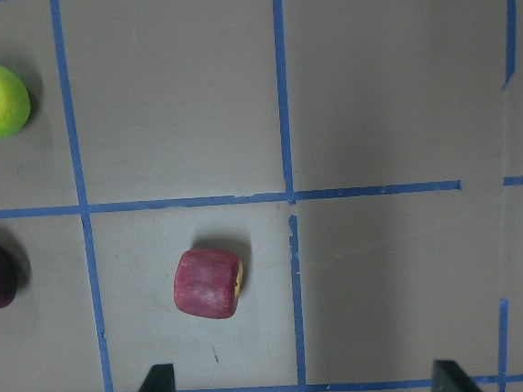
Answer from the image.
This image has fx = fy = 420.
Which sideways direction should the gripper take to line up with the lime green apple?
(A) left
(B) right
(A)

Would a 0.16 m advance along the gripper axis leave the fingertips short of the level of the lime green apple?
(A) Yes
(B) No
(A)

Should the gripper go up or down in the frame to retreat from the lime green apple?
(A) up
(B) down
(B)

